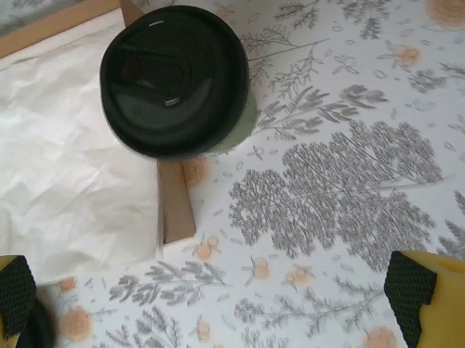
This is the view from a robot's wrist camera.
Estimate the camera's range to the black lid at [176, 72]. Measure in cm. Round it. I'd say 19 cm.
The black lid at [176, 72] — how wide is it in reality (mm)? I'd estimate 81 mm.
